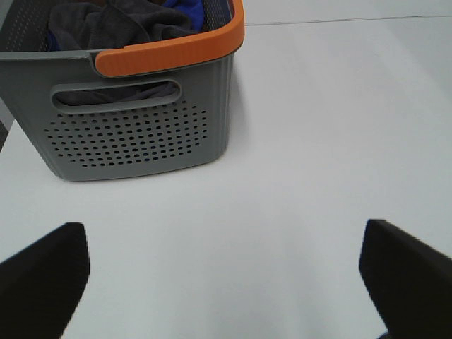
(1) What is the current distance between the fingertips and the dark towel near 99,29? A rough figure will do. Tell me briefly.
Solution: The Euclidean distance from the gripper fingertips to the dark towel near 99,29 is 41 cm.
